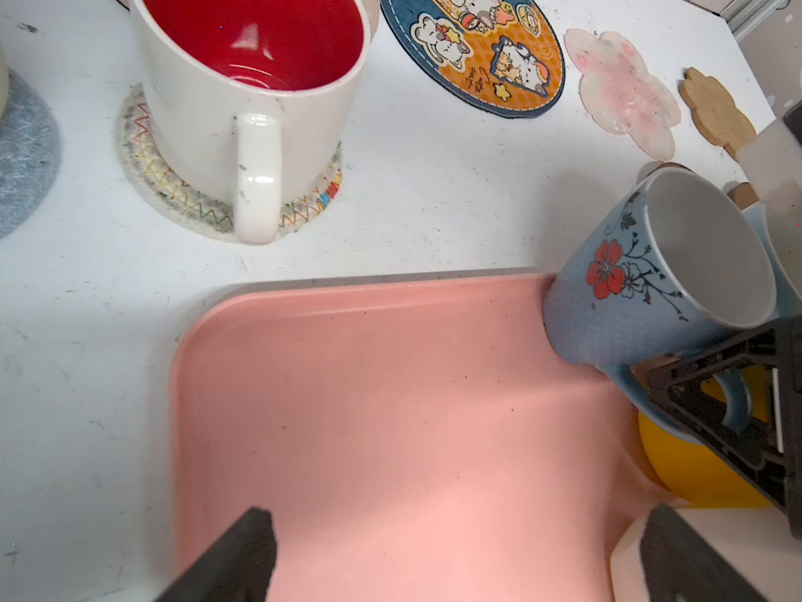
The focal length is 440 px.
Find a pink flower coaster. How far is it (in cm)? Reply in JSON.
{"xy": [628, 100], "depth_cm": 43.8}
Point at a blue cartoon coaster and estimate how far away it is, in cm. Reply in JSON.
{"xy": [468, 24], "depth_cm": 36.4}
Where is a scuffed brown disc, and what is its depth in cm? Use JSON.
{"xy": [723, 125], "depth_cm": 51.3}
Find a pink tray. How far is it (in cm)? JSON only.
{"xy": [443, 461], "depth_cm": 21.7}
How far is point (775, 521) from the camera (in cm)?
17.0
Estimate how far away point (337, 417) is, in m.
0.20
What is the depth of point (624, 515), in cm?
25.4
